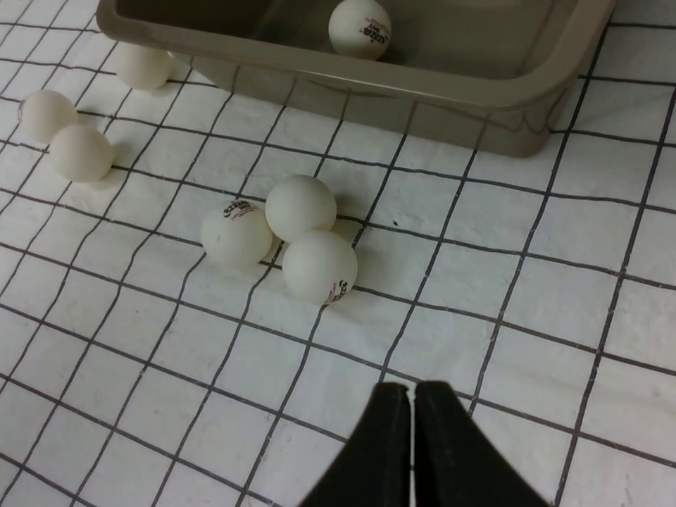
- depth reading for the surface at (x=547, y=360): 29.5 centimetres
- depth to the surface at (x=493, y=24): 40.5 centimetres
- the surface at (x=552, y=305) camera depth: 30.7 centimetres
